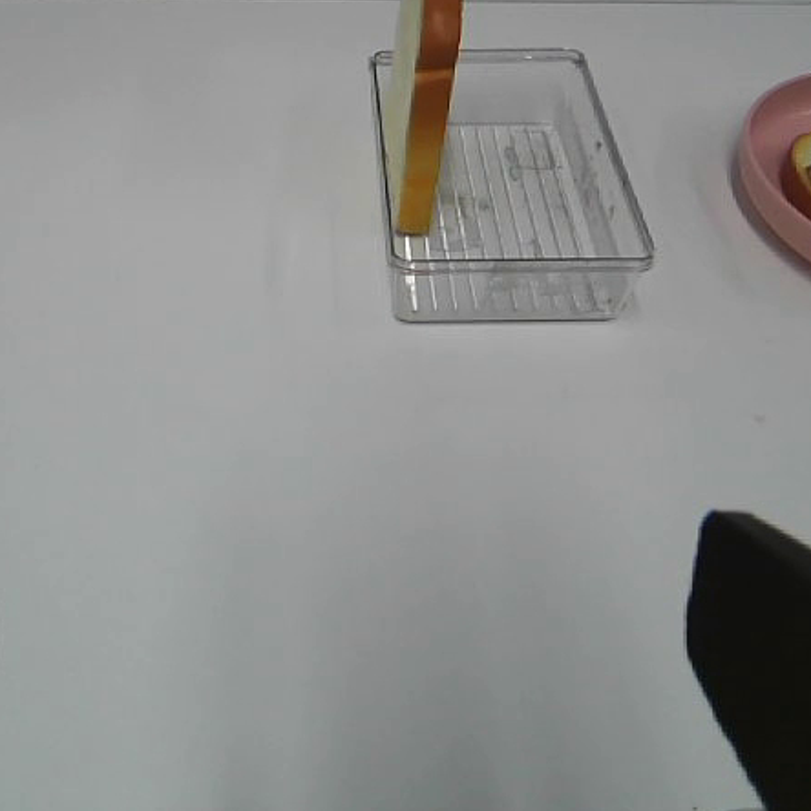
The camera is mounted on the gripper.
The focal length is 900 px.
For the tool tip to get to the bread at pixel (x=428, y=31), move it 5 cm to the right, 6 cm up and 36 cm forward.
